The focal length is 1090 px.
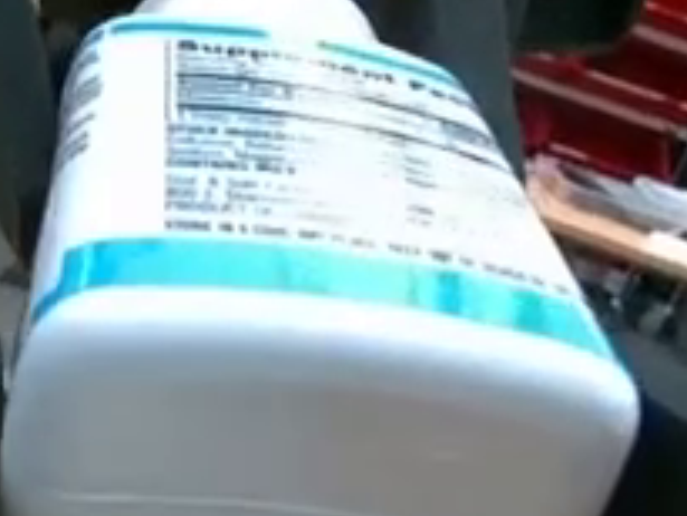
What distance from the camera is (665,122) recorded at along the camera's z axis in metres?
4.25

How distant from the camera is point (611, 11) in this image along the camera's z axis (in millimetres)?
223

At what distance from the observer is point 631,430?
91 millimetres

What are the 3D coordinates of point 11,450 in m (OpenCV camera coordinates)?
(-0.027, 0.016, 0.085)

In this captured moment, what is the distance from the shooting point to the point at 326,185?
0.315ft

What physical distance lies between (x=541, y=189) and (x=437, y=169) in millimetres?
2734

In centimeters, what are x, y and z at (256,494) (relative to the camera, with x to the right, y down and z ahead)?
(-0.7, 1.9, 8.7)

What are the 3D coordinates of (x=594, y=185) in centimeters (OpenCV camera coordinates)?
(61.4, -18.6, 284.8)

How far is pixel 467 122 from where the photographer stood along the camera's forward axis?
116mm

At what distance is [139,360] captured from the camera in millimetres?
80

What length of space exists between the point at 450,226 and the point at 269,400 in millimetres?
24

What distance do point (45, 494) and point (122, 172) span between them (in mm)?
29

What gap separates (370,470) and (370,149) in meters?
0.03

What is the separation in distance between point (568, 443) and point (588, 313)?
0.53 inches

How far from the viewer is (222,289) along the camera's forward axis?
83 millimetres

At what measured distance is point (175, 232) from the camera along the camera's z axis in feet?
0.29

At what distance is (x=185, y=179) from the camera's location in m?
0.09
